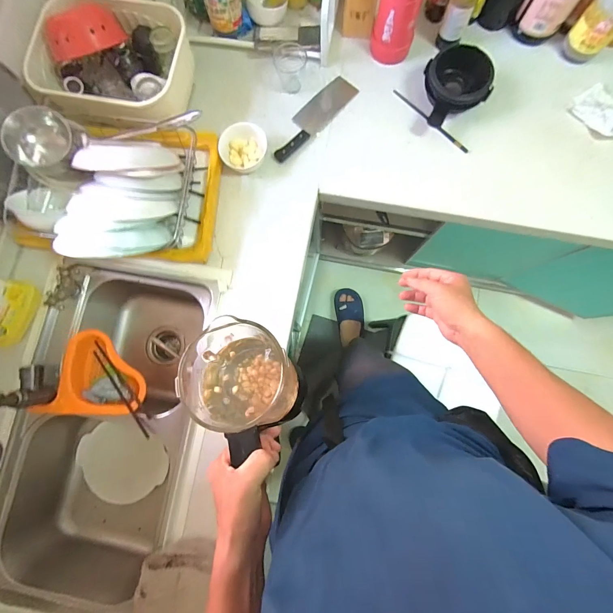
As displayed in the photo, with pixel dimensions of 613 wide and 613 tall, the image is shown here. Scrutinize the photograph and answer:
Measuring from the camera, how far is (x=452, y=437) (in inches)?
16.20

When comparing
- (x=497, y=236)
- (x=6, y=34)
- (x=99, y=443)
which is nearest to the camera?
(x=6, y=34)

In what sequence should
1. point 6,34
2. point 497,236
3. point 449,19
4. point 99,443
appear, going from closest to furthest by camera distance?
point 6,34 → point 449,19 → point 99,443 → point 497,236

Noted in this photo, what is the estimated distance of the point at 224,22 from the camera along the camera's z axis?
73.4 centimetres

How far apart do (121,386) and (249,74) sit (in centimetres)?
80.9

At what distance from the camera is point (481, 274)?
141.3 cm

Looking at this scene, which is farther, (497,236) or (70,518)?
(497,236)

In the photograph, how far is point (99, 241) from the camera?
0.571 m

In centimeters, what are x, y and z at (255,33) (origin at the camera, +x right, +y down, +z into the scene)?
(-12.4, -66.6, 76.9)

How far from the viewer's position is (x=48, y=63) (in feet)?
2.230

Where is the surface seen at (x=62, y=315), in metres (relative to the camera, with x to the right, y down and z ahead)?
(-0.562, 0.021, 0.726)

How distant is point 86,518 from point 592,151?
5.139 ft

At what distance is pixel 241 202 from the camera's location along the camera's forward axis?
0.758m

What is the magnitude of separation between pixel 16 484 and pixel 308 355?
0.985m

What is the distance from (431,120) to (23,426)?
1134 mm

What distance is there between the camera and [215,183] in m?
0.725

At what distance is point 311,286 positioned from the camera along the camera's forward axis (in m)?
1.398

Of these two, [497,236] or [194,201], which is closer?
[194,201]

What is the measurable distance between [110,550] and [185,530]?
0.416m

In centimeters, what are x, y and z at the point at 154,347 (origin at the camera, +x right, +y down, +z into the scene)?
(-41.5, 11.1, 86.3)

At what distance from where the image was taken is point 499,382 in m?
0.421

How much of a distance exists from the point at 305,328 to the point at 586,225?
3.246 feet

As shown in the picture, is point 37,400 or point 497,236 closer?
point 37,400
